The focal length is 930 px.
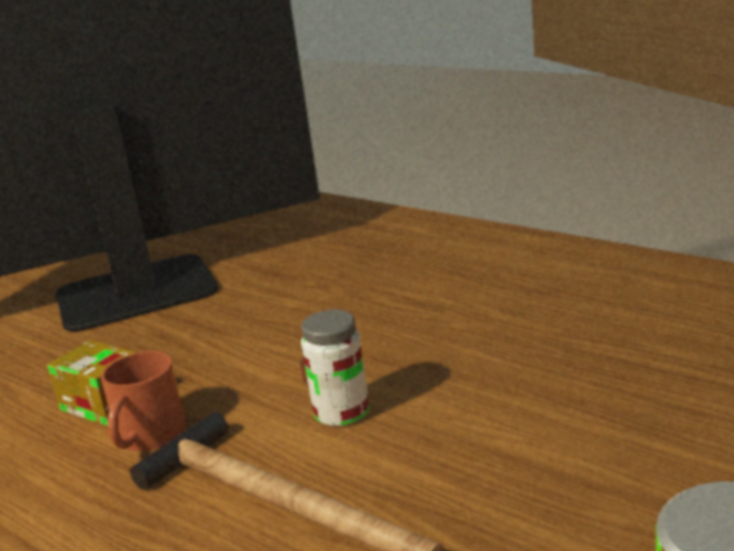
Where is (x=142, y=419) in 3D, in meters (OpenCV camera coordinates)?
(-0.234, 0.150, 0.982)

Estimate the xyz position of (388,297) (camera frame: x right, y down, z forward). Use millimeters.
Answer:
(29, 30, 1265)

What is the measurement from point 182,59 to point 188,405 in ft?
1.639

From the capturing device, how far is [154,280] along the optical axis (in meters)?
1.357

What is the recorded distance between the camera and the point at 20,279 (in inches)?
58.80

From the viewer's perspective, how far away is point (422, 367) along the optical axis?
1.084 meters

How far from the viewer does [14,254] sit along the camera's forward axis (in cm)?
129.7

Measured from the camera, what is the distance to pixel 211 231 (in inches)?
62.50

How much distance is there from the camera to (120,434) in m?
1.000

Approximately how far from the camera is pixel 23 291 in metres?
1.445

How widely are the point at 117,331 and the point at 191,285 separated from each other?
136mm

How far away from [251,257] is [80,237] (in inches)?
10.30

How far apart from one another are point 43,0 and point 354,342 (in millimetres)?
629

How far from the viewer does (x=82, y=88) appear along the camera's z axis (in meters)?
1.255

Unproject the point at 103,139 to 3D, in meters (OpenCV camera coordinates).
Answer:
(-0.353, -0.183, 1.262)

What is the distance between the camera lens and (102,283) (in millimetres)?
1408
